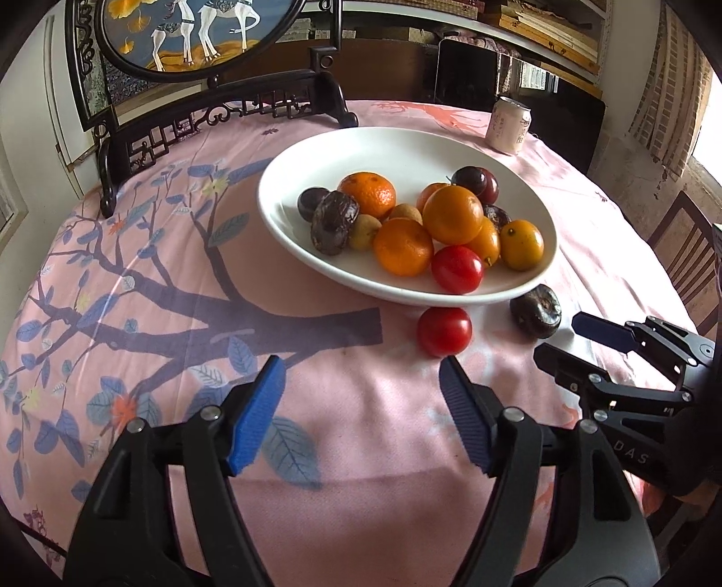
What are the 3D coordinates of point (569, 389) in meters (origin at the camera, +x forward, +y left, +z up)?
(0.115, -0.117, -0.058)

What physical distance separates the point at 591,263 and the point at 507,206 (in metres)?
0.11

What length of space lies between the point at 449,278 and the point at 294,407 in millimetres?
113

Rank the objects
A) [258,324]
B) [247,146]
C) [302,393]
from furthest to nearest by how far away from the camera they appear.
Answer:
[247,146]
[258,324]
[302,393]

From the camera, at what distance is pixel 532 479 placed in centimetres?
4.6

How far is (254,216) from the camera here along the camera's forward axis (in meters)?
0.22

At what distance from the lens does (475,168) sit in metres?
0.20

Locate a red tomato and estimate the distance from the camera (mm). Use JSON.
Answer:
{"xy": [445, 330], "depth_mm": 143}

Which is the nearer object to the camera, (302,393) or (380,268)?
(302,393)

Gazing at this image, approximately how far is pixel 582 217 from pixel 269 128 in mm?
476

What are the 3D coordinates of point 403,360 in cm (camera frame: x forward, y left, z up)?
(15.4, -2.4, -4.2)

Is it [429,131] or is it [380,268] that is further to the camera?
[429,131]

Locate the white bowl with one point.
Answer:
(280, 216)

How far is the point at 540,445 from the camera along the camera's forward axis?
0.184 feet

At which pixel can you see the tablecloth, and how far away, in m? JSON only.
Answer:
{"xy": [361, 406], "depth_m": 0.137}

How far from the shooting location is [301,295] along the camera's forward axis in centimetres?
17.7

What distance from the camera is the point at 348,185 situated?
0.19 metres

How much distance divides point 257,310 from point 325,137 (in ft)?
0.67

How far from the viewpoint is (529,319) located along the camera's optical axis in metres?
0.16

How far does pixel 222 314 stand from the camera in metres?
0.16
